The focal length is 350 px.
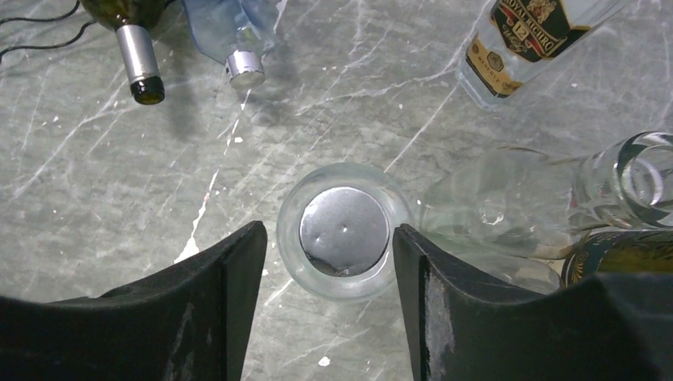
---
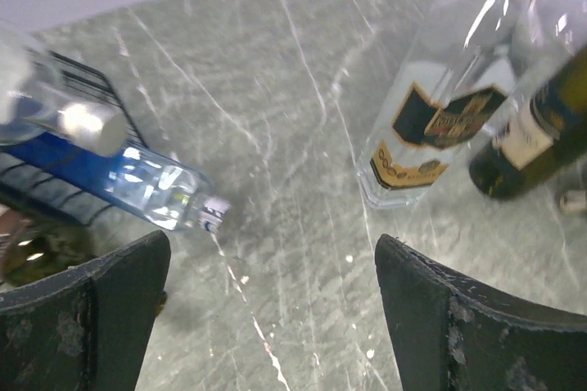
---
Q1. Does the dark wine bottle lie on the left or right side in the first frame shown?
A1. left

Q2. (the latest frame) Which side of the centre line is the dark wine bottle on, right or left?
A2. right

